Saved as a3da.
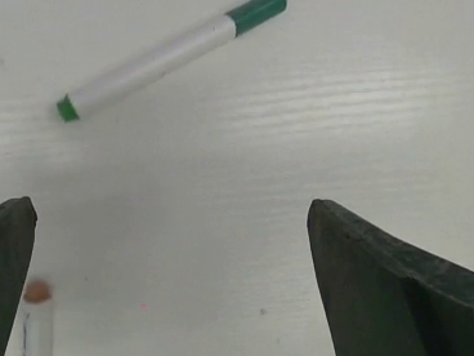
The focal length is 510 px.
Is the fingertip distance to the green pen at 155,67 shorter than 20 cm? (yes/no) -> Yes
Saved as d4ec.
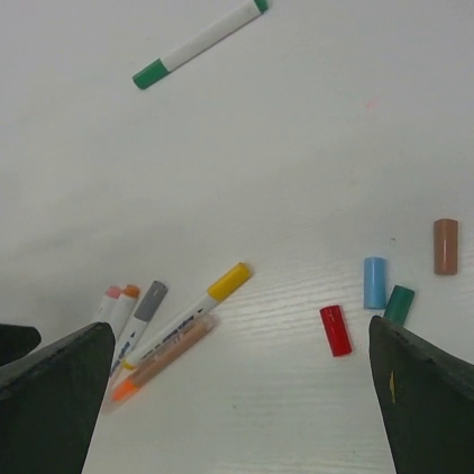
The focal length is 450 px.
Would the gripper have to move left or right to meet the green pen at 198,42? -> Left
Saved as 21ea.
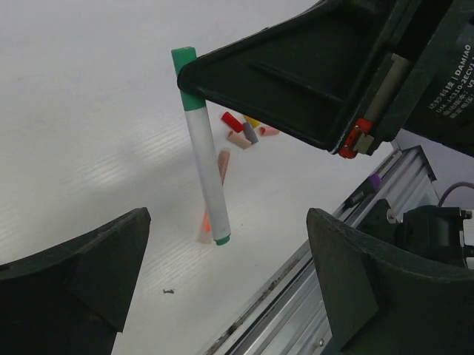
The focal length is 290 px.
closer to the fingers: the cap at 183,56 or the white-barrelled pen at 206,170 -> The white-barrelled pen
